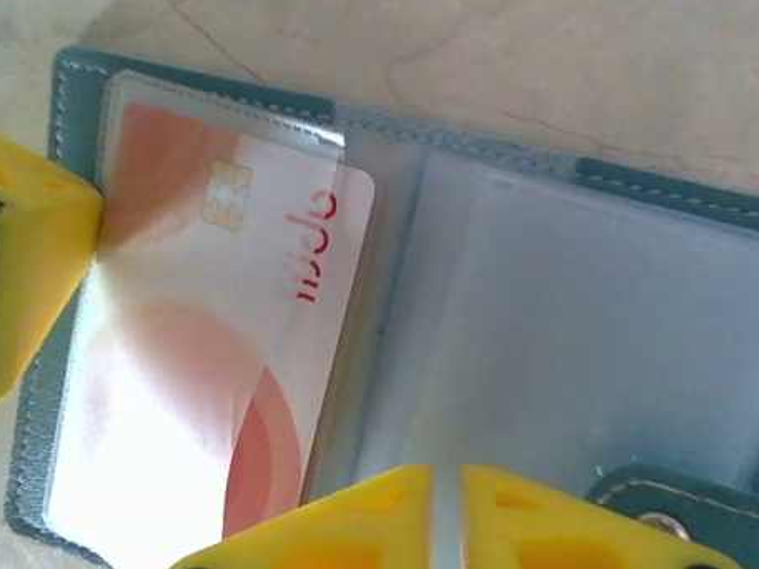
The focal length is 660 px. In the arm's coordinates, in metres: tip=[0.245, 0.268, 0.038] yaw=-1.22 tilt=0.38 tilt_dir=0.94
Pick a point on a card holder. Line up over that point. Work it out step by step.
Card holder: at (536, 283)
Spot straight below the gripper: (477, 423)
Offset right in the picture ≈ 0.010 m
Offset up in the picture ≈ 0.027 m
Picture right, in the arm's axes = (cos(yaw), sin(yaw)) = (cos(-1.22), sin(-1.22)) = (0.344, -0.939)
Picture up, in the arm's axes = (-sin(yaw), cos(yaw)) = (0.939, 0.344)
Move = offset right × picture right + offset up × picture up = 0.010 × (0.344, -0.939) + 0.027 × (0.939, 0.344) = (0.029, 0.000) m
New position = tip + move = (0.245, 0.268) + (0.029, 0.000) = (0.274, 0.268) m
Length of the move = √(0.029² + 0.000²) = 0.029 m
Lined up to begin with (within 0.02 m)? 0.029 ≥ 0.02, so no
